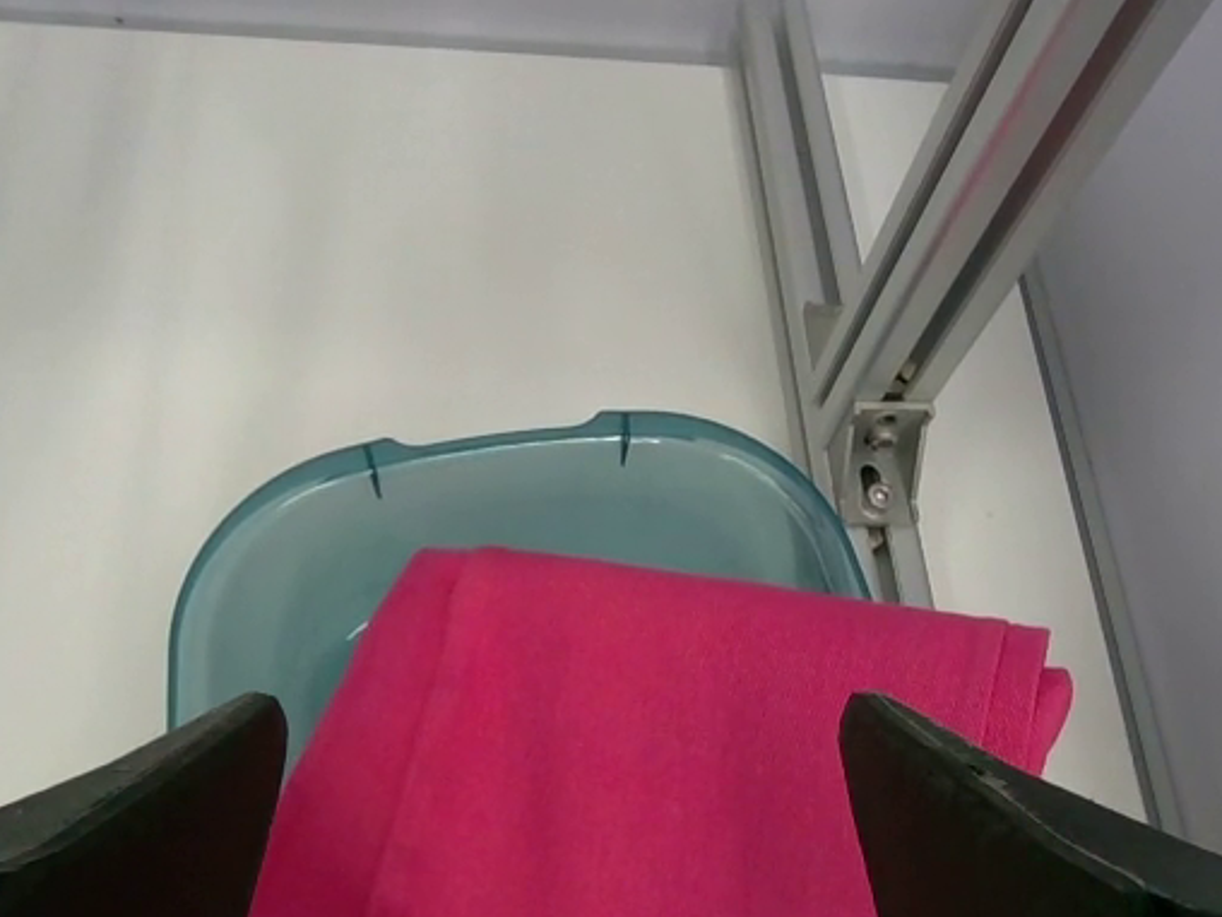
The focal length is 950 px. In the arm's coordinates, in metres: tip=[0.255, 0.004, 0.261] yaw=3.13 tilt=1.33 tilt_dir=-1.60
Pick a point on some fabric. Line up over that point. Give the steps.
Fabric: pixel (566, 908)
Where the gripper would land: (533, 885)
Offset right in the image ≈ 0.011 m
Offset up in the image ≈ -0.008 m
Image right, in the arm's axes = (cos(yaw), sin(yaw)) = (cos(3.13), sin(3.13)) = (-1.000, 0.012)
Image up, in the arm's axes = (-sin(yaw), cos(yaw)) = (-0.012, -1.000)
Move = offset right × image right + offset up × image up = 0.011 × (-1.000, 0.012) + (-0.008) × (-0.012, -1.000) = (-0.011, 0.008) m
New position = tip + move = (0.255, 0.004) + (-0.011, 0.008) = (0.244, 0.012) m
Distance to move = √((-0.011)² + 0.008²) = 0.014 m
Lined up to begin with (within 0.02 m)? 0.014 < 0.02, so yes
